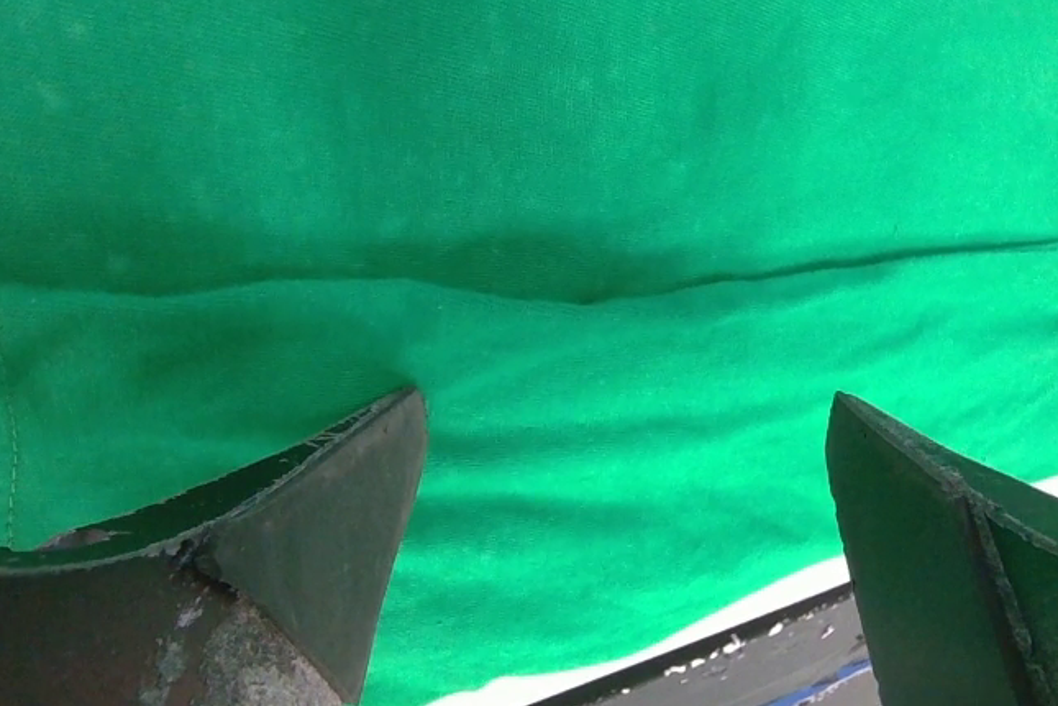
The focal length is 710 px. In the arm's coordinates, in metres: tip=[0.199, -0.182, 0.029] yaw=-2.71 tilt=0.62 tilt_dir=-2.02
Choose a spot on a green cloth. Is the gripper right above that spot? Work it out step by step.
Green cloth: at (635, 179)
Where the gripper would land: (569, 353)
Gap right in the picture ≈ 0.017 m
Gap up in the picture ≈ 0.041 m
Picture right, in the arm's axes = (cos(yaw), sin(yaw)) = (cos(-2.71), sin(-2.71)) = (-0.908, -0.418)
Picture up, in the arm's axes = (-sin(yaw), cos(yaw)) = (0.418, -0.908)
Move = gap right × picture right + gap up × picture up = 0.017 × (-0.908, -0.418) + 0.041 × (0.418, -0.908) = (0.002, -0.044) m
Target = tip + move = (0.199, -0.182) + (0.002, -0.044) = (0.201, -0.226) m
Distance to move = √(0.002² + (-0.044)²) = 0.044 m
Lined up (within 0.02 m)? 0.044 ≥ 0.02, so no
